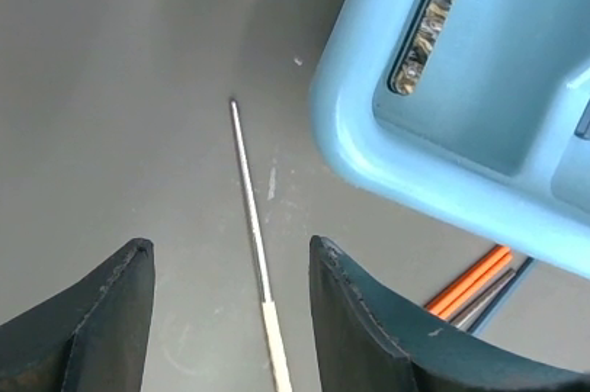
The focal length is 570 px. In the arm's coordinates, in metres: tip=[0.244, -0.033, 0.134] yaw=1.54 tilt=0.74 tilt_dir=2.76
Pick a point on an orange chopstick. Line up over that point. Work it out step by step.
Orange chopstick: at (448, 294)
Spot straight below the gripper: (154, 174)
Error right in the picture ≈ 0.167 m
Error up in the picture ≈ -0.079 m
Picture right, in the arm's axes = (cos(yaw), sin(yaw)) = (cos(1.54), sin(1.54)) = (0.031, 1.000)
Picture up, in the arm's axes = (-sin(yaw), cos(yaw)) = (-1.000, 0.031)
Move = error right × picture right + error up × picture up = 0.167 × (0.031, 1.000) + (-0.079) × (-1.000, 0.031) = (0.084, 0.165) m
Target = tip + move = (0.244, -0.033) + (0.084, 0.165) = (0.328, 0.132) m
Length of the move = √(0.084² + 0.165²) = 0.185 m
Lined up before moving (within 0.02 m)? 0.185 ≥ 0.02, so no
